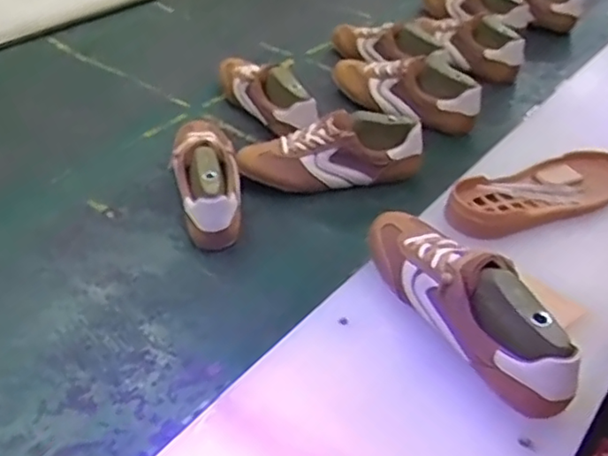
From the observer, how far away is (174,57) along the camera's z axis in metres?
1.411

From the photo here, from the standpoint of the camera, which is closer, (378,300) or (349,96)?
(378,300)

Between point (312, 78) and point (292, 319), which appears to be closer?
point (292, 319)

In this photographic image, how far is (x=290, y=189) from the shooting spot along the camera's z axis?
0.863 meters

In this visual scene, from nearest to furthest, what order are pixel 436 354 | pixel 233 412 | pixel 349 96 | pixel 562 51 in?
pixel 233 412 → pixel 436 354 → pixel 349 96 → pixel 562 51

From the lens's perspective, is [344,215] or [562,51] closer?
[344,215]

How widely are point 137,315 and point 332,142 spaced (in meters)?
0.351

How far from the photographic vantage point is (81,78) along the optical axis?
1125 millimetres

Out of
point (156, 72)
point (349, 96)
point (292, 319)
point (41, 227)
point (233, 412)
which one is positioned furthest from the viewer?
point (156, 72)

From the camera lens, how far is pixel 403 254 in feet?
2.014

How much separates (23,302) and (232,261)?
23.9cm

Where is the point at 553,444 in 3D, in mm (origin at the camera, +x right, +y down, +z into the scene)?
(198, 172, 513)

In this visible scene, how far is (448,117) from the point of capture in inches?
38.31

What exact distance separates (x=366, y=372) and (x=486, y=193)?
0.303m

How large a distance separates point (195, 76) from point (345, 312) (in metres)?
0.973

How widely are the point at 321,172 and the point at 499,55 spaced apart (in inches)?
19.03

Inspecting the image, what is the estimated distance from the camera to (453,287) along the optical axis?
0.546 m

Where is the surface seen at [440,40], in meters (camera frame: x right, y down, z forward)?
(0.269, -0.371, 1.242)

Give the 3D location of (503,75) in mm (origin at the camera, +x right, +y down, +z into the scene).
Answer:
(362, -278, 1154)

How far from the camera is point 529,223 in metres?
0.730

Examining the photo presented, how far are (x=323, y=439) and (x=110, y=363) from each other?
0.236m

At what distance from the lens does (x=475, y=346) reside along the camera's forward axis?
54.2 centimetres

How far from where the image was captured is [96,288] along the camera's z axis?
27.09 inches
